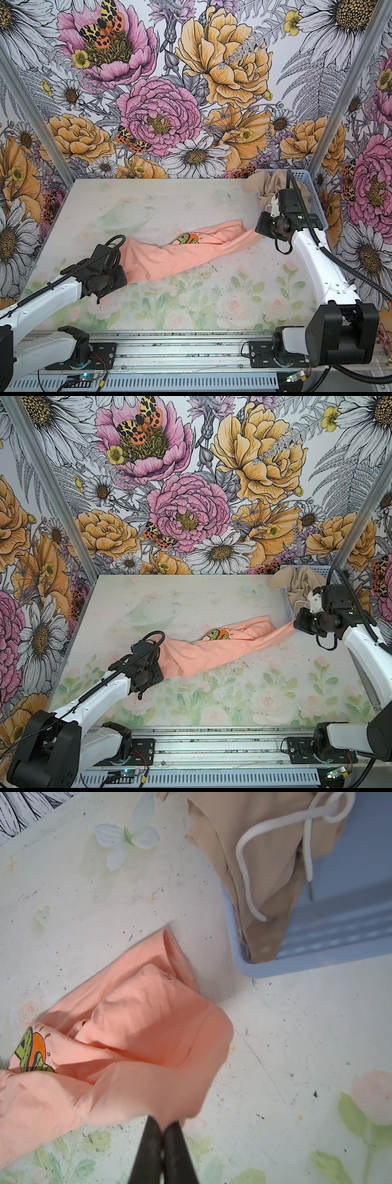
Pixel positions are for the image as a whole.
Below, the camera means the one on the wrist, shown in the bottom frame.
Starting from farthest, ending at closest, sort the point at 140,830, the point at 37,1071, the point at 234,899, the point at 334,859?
the point at 140,830 > the point at 37,1071 > the point at 334,859 > the point at 234,899

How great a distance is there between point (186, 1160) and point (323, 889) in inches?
10.72

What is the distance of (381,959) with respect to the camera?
0.242 metres

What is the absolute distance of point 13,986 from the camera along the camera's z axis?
1.141 feet

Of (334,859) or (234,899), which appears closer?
(234,899)

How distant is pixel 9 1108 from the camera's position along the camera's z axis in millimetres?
289

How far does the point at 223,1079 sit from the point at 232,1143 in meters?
0.066

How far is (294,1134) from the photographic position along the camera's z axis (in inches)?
9.44

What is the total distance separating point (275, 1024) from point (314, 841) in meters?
0.165

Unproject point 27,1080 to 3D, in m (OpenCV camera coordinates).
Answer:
(-0.248, 0.127, 0.282)

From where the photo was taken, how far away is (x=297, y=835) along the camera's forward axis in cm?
21.6

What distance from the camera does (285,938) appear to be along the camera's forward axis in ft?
0.847

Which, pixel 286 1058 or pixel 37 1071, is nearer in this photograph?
pixel 286 1058

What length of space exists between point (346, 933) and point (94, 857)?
34.9cm

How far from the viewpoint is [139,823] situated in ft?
1.048

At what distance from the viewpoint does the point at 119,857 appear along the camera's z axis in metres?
0.322

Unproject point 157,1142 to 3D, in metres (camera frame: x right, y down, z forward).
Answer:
(-0.013, 0.049, 0.070)
